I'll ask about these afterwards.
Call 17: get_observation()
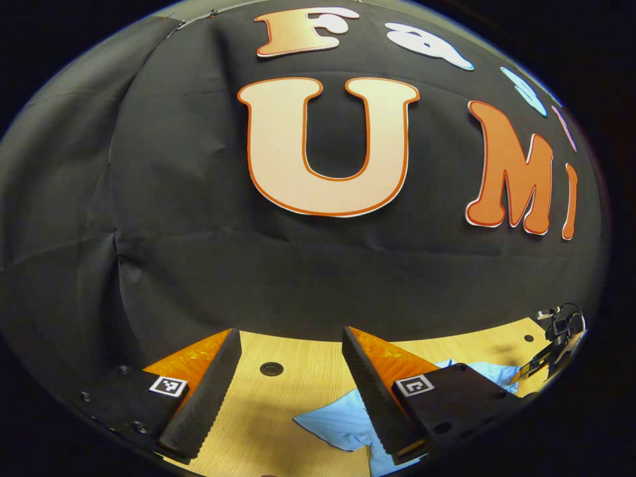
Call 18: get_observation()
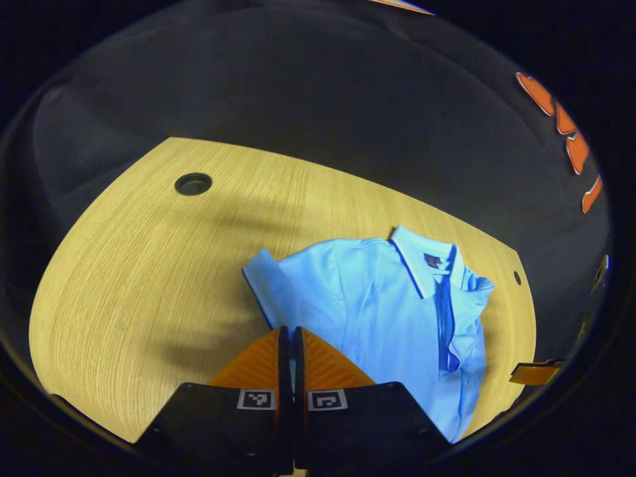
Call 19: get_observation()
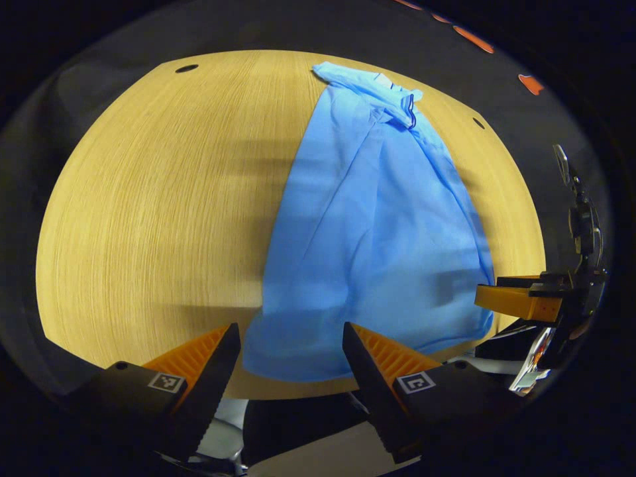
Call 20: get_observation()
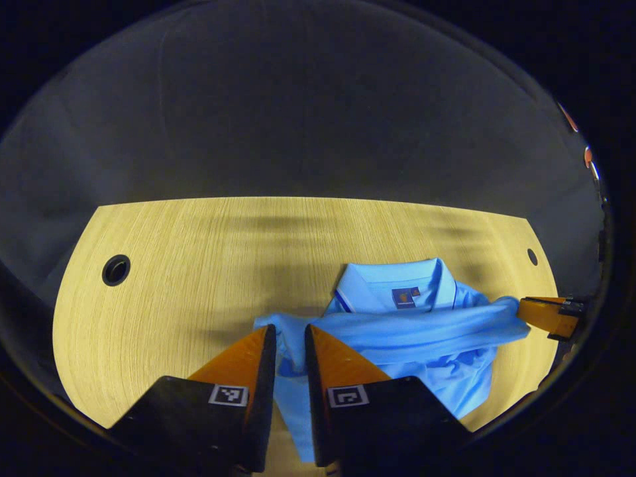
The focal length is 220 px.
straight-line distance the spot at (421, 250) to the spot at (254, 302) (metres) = 0.245
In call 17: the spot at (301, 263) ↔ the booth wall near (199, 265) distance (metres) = 0.226
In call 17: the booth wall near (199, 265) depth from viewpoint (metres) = 0.412
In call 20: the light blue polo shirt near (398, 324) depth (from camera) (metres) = 0.201
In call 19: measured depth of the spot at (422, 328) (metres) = 0.186
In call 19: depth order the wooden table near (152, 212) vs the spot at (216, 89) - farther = spot at (216, 89)
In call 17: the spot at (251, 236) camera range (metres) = 0.417
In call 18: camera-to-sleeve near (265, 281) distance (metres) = 0.180
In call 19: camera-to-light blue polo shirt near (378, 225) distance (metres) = 0.205
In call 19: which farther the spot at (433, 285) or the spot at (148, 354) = spot at (433, 285)
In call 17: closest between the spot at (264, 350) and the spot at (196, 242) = spot at (196, 242)
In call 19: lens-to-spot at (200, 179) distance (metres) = 0.180
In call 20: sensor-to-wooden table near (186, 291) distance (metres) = 0.204
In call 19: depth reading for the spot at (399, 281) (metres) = 0.193
